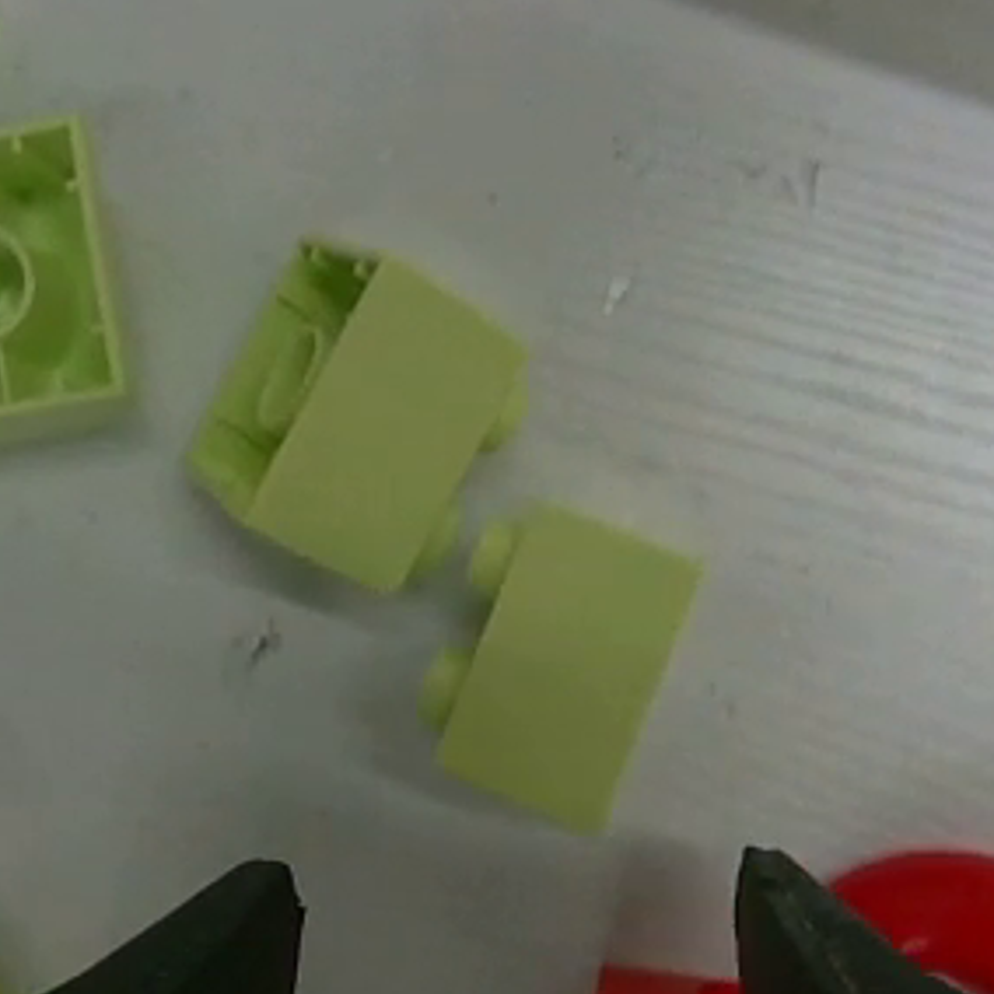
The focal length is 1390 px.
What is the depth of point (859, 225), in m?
0.168
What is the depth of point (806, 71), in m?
0.167
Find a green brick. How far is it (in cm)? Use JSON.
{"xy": [372, 383], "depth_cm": 14.1}
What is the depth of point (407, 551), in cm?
14.8
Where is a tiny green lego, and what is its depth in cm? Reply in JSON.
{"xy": [544, 705], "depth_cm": 14.6}
